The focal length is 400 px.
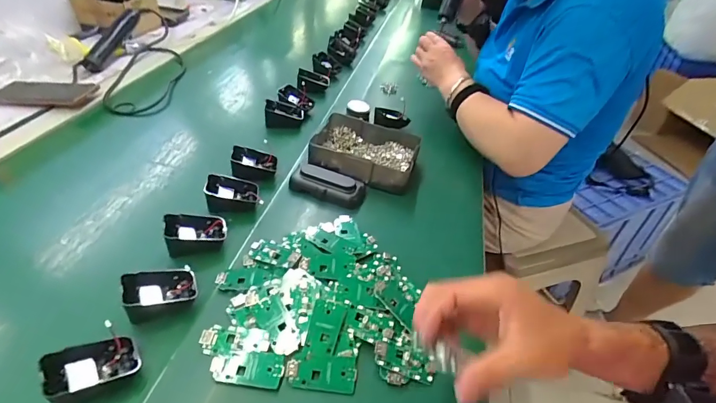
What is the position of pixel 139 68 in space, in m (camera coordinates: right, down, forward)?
(-0.494, -0.301, 0.910)

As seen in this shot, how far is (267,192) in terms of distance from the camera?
604 millimetres

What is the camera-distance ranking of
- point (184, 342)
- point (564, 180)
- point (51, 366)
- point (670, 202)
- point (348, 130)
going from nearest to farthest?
point (51, 366) → point (184, 342) → point (348, 130) → point (564, 180) → point (670, 202)

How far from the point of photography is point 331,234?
510 mm

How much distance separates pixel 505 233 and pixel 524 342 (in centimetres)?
61.3

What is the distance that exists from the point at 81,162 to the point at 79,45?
1.015ft

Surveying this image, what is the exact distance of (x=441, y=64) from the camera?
0.747 meters

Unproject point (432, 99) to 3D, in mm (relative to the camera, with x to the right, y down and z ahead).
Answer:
(205, -282, 1115)

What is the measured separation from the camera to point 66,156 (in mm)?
671

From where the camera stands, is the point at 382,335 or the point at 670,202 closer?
the point at 382,335

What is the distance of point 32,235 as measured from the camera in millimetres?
634

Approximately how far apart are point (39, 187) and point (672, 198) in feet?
5.534

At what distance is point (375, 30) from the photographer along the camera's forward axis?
124.0cm

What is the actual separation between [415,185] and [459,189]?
0.075 metres

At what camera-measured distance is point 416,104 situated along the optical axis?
1117 mm

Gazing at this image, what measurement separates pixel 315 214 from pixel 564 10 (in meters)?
0.480

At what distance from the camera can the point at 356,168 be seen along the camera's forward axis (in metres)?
0.606

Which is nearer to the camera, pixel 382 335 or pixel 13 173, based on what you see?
pixel 382 335

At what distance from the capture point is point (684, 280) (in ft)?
3.251

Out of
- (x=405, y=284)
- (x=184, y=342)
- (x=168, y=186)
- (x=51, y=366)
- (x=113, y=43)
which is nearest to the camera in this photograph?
(x=51, y=366)

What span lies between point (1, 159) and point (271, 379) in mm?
569

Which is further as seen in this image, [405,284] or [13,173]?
[13,173]

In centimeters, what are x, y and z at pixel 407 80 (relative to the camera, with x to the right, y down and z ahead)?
(13.0, -31.6, 105.7)
